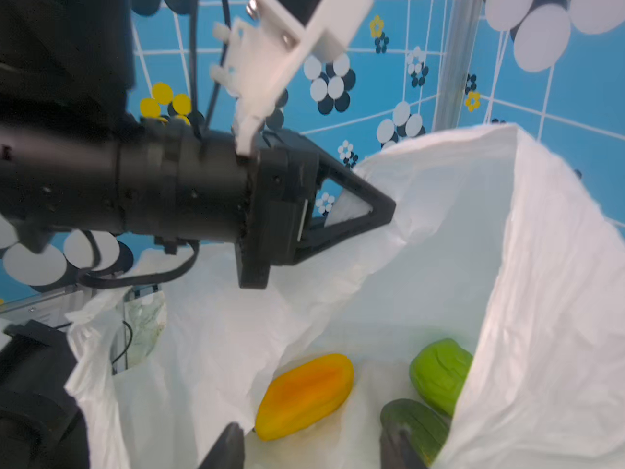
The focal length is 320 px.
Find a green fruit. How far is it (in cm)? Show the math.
Position in the image: (440, 366)
Edges: (427, 402), (449, 339)
Apparent size = sqrt((449 - 427)**2 + (402 - 339)**2) = 67 px
True size ~ 7.1 cm
Depth = focal length * true size / apparent size = 320 * 7.1 / 67 = 33.9 cm
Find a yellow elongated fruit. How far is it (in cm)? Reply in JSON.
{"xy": [309, 391], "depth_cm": 35.1}
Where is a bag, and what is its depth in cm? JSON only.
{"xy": [603, 400], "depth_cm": 10.4}
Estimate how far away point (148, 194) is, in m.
0.14
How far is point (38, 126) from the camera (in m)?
0.13
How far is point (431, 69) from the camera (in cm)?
67.4
